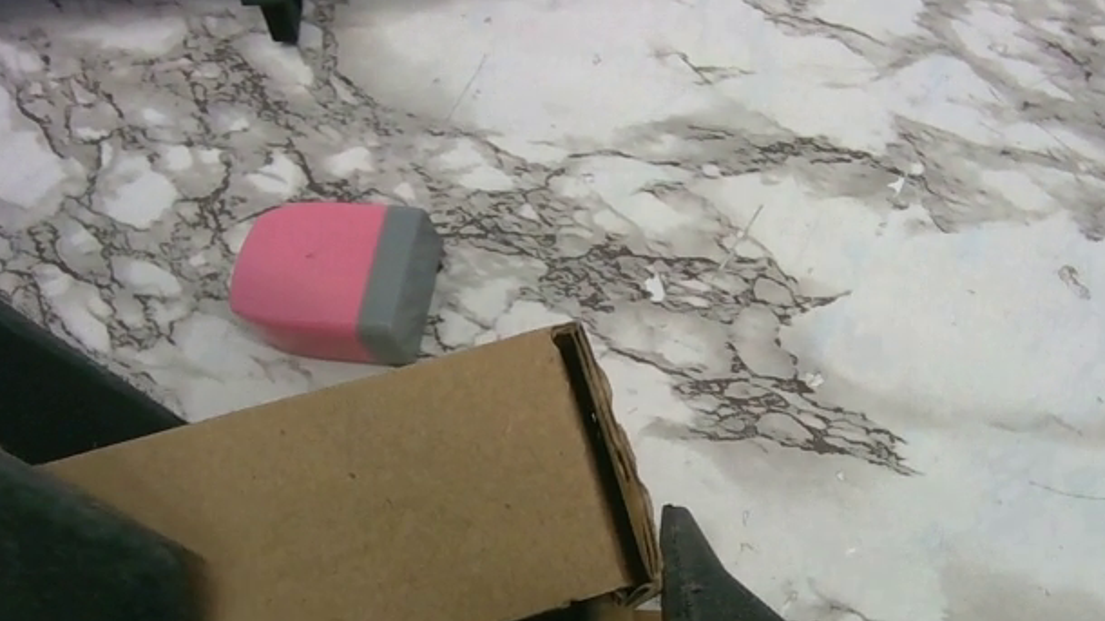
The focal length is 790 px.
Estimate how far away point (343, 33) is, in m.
0.277
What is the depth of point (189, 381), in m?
0.231
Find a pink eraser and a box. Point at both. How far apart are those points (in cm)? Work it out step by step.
Pink eraser: at (334, 274), depth ≈ 21.8 cm
Box: at (410, 506), depth ≈ 8.1 cm
Gap across the image ≈ 8.1 cm
Depth gap = 21.8 − 8.1 = 13.7 cm
Straight-line distance = √(gap across the image² + depth gap²) = √(8.1² + 13.7²) = 15.9 cm
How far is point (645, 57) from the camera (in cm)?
27.1
